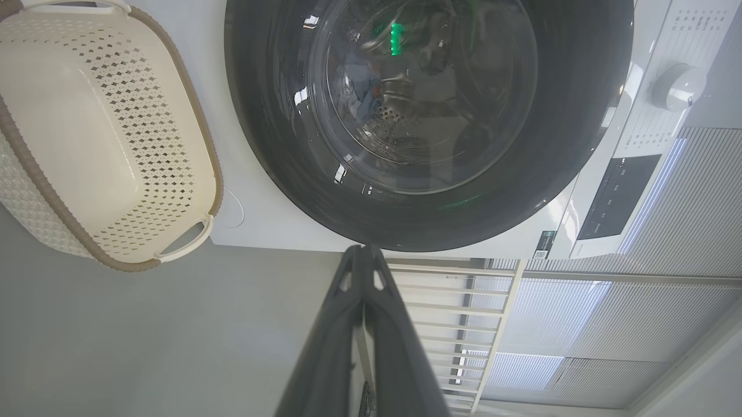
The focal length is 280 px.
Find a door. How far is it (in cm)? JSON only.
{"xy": [278, 174], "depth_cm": 40.7}
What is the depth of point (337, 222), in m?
0.436
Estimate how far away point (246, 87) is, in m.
0.347
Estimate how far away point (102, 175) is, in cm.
39.5
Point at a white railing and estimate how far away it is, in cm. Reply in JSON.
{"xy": [463, 313], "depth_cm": 149.6}
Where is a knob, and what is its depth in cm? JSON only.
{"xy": [675, 87], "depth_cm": 30.3}
